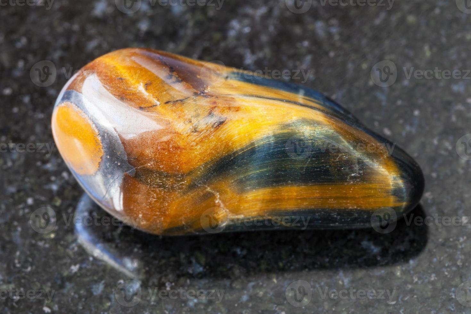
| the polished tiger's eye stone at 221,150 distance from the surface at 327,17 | 2.5 centimeters. |
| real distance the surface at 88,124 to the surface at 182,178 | 0.8 centimeters. |
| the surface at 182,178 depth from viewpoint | 5.9 centimeters. |
